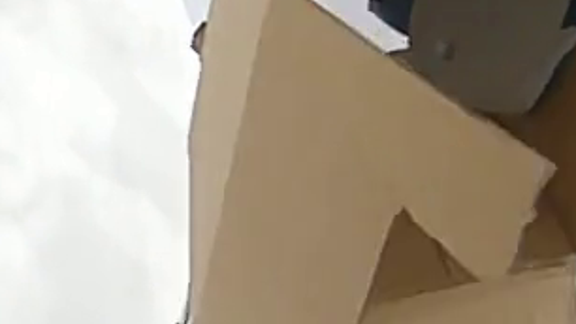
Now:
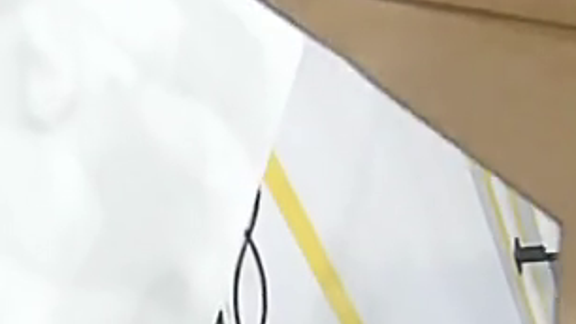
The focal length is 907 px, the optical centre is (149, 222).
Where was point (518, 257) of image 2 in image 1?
out of view
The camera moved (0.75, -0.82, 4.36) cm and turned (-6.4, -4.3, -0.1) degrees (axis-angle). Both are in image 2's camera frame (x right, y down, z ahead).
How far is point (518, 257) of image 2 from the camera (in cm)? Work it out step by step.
Same point in image 1: out of view, so can't triangulate
Depth by eye ≈ 377.6 cm
